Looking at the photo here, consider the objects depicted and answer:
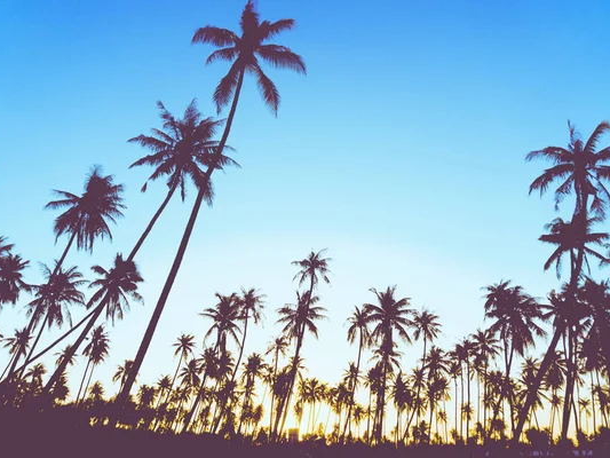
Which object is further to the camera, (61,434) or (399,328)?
(399,328)

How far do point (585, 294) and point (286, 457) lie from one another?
30.3 meters

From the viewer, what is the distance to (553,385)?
1908 inches

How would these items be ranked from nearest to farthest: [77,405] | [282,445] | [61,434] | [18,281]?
[61,434] → [77,405] → [282,445] → [18,281]

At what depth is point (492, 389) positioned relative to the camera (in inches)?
2386

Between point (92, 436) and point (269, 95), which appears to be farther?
point (269, 95)

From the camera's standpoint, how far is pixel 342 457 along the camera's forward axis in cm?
1805

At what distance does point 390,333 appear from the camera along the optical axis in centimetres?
3608

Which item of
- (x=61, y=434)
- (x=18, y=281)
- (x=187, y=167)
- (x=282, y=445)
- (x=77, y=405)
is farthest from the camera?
(x=18, y=281)

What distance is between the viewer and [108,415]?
1219cm

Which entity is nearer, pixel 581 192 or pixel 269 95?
pixel 269 95

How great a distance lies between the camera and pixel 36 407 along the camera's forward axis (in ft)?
33.6

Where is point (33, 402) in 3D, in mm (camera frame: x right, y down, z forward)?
(-8979, 5721, 10418)

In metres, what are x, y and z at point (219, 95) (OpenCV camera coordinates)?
(-4.52, -6.96, 16.77)

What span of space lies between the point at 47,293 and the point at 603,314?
5014 centimetres

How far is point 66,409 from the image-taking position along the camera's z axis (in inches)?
412

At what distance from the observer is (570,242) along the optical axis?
77.2 ft

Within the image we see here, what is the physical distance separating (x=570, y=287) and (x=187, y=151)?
87.5 ft

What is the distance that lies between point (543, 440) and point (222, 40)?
216 ft

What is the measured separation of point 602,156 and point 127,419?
31.3 metres

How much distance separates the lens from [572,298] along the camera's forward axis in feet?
75.4

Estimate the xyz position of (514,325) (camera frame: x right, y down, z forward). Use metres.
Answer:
(20.60, 9.54, 32.72)

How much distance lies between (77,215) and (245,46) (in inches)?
761
